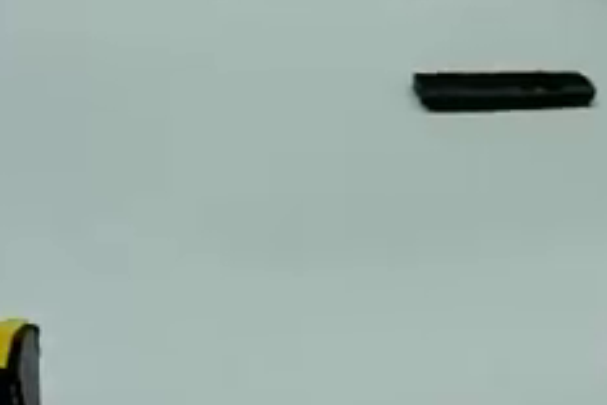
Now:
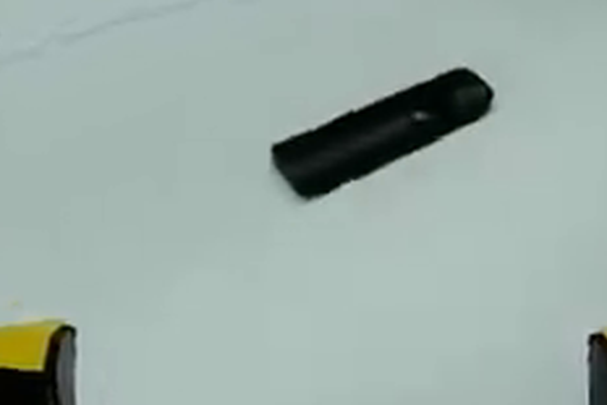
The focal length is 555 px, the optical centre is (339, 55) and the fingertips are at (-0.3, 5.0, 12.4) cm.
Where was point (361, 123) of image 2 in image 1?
[489, 81]
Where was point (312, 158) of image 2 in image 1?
[446, 88]
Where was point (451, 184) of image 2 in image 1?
[546, 138]
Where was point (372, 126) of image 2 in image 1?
[497, 85]
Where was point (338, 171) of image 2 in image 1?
[464, 102]
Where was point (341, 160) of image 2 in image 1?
[468, 96]
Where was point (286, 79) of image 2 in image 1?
[437, 46]
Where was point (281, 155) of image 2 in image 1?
[421, 81]
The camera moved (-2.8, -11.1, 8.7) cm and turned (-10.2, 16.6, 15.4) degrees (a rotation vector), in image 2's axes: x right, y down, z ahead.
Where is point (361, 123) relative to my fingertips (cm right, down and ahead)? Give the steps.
Match in image 1: (489, 81)
Lens distortion: small
Without the rotation = (489, 81) rotated by (10.2, -16.6, -15.4) degrees = (315, -36)
Disparity in y = -36 − 123 = -159 px
Pixels from centre = -36 − 55 = -91 px
Depth = (focal length × move down − pixels from centre × move ahead) / disparity = (555 × (-11.1) − (-91) × 8.7) / (-159) = (-6160.5 − (-791.7)) / (-159) = -5368.8 / (-159) = 33.8 cm
Right of the camera = (x − centre x) × depth / focal length = (361 − 339) × 33.8 / 555 = 1.3 cm
Down from the camera = (y − centre y) × depth / focal length = (123 − 55) × 33.8 / 555 = 4.1 cm
Offset = (right, down, depth) − fingertips = (1.3, 4.1, 33.8) − (-0.3, 5.0, 12.4) = (1.6, -0.9, 21.4) cm
Is that point where the fingertips would close? no
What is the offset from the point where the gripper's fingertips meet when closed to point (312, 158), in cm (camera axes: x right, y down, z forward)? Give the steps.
Match in image 1: (446, 88)
Lens distortion: small
Without the rotation = (446, 88) rotated by (10.2, -16.6, -15.4) degrees = (277, -18)
Disparity in y = -18 − 158 = -176 px
Pixels from centre = -18 − 55 = -73 px
Depth = (focal length × move down − pixels from centre × move ahead) / disparity = (555 × (-11.1) − (-73) × 8.7) / (-176) = (-6160.5 − (-635.1)) / (-176) = -5525.4 / (-176) = 31.4 cm
Right of the camera = (x − centre x) × depth / focal length = (312 − 339) × 31.4 / 555 = -1.5 cm
Down from the camera = (y − centre y) × depth / focal length = (158 − 55) × 31.4 / 555 = 5.8 cm
Offset = (right, down, depth) − fingertips = (-1.5, 5.8, 31.4) − (-0.3, 5.0, 12.4) = (-1.2, 0.8, 19.0) cm
Is that point where the fingertips would close? no
